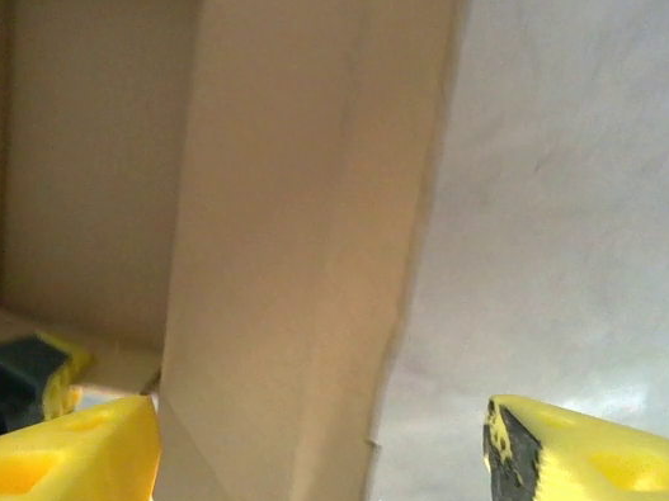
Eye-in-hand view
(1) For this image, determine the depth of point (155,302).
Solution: 35.4cm.
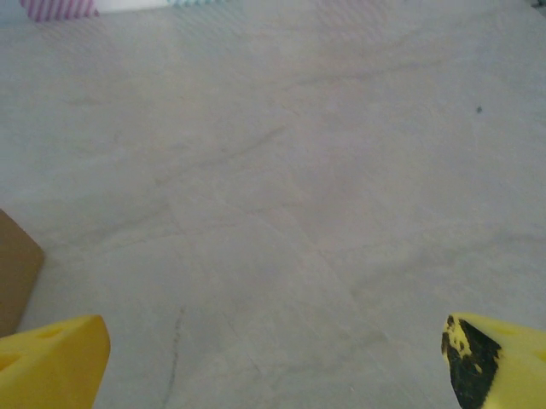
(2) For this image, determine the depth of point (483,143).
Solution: 20.9cm.
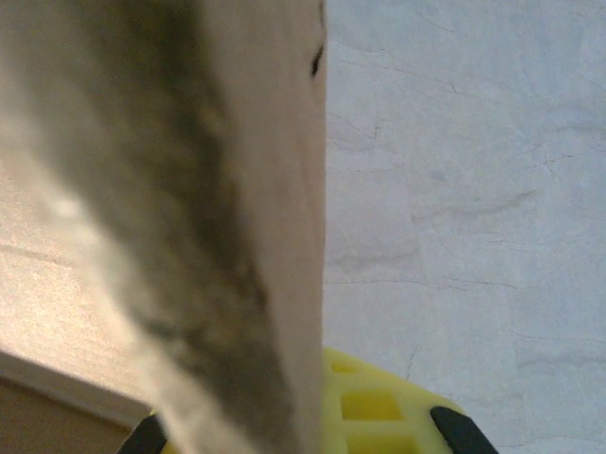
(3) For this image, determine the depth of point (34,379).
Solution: 11.2cm.
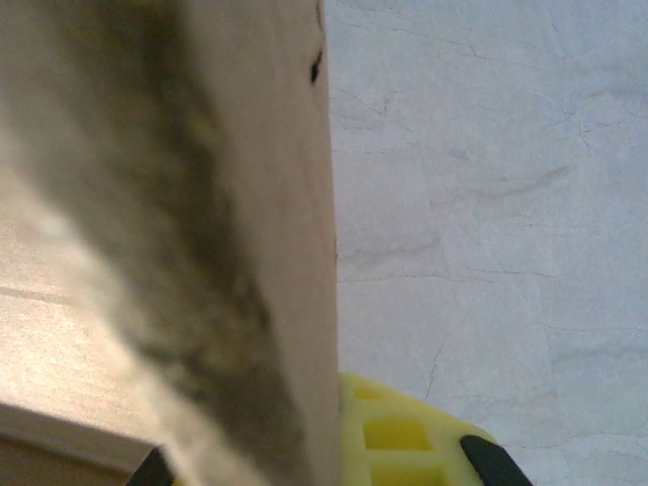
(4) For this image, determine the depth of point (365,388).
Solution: 8.1cm.
